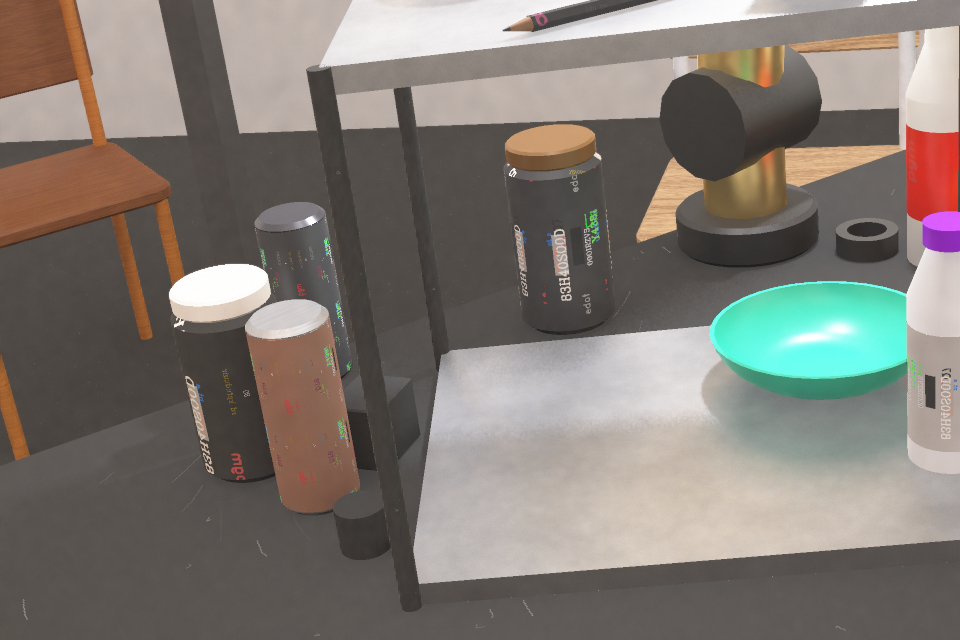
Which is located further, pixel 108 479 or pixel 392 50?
pixel 108 479

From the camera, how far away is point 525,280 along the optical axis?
46.46 inches

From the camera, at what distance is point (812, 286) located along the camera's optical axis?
3.599 ft

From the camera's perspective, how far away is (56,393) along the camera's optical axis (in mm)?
3236

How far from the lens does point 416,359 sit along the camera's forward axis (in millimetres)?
1182

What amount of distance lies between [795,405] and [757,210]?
293mm

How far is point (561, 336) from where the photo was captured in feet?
3.895

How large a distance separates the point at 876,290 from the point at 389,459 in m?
0.420

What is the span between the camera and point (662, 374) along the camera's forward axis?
1076 millimetres

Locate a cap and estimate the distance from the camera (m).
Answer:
(361, 525), 0.924 m

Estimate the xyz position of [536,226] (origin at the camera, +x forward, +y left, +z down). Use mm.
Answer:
(1149, -43, -70)

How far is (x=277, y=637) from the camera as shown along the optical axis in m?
0.872

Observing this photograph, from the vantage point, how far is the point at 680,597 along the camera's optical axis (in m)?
0.859

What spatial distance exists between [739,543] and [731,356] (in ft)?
0.669

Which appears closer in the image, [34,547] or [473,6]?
[473,6]

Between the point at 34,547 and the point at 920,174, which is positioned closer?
the point at 34,547

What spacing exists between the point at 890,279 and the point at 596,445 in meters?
0.345

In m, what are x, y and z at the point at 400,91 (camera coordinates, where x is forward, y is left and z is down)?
(1.065, 0.056, -0.160)
